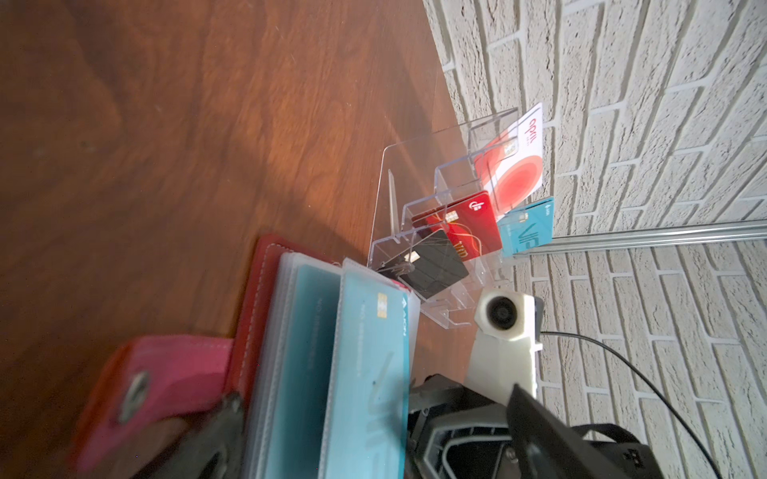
- I want to know the distance between the gripper fingertips and the black card at (435, 270).
- approx. 12.9 cm
- Figure out whether the teal credit card at (525, 226) lies left or right of the hand.
- right
- How far must you still advance to be level with the teal credit card at (525, 226)?
- approx. 19.8 cm
